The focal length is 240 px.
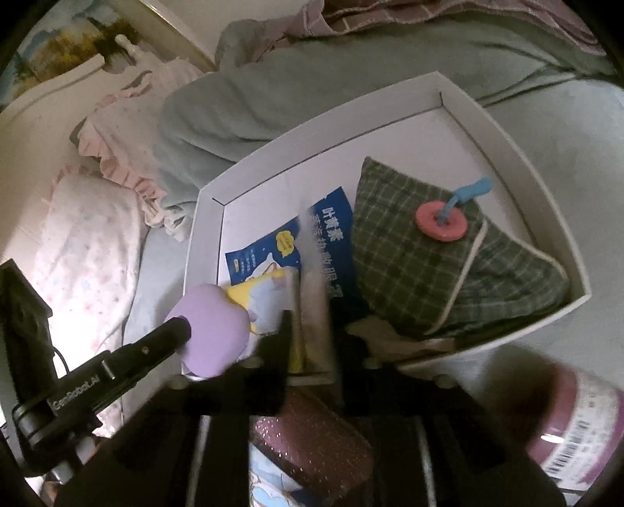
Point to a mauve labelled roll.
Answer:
[577,425]

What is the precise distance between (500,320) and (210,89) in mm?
346

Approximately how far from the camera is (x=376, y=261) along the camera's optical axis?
0.103m

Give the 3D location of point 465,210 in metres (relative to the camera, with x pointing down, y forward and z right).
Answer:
(-0.021, 0.090, 0.070)

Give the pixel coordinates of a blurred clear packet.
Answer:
(312,304)

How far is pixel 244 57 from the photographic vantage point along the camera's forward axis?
421 millimetres

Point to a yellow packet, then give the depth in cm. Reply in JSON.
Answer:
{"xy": [265, 296], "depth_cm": 15.4}

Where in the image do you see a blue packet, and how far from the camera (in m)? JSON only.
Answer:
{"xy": [261, 254], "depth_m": 0.203}

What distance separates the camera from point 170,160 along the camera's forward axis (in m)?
0.266

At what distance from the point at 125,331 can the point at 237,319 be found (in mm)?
407

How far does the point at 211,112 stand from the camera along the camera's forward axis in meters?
0.227

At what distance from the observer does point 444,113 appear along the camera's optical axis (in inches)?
6.19

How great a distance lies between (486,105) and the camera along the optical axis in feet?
0.487

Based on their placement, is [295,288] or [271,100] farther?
[271,100]

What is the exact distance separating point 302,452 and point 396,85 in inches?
10.36

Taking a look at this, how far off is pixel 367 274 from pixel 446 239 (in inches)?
1.51

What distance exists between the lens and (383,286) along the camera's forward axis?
98mm

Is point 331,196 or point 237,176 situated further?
point 237,176

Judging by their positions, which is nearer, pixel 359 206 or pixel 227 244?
pixel 359 206

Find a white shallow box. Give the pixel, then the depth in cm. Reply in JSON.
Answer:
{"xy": [211, 218], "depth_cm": 24.4}

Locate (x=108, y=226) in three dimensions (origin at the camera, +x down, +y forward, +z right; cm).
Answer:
(-7.6, 42.0, -48.2)

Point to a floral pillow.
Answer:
[90, 250]

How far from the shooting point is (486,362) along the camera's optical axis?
0.295 feet
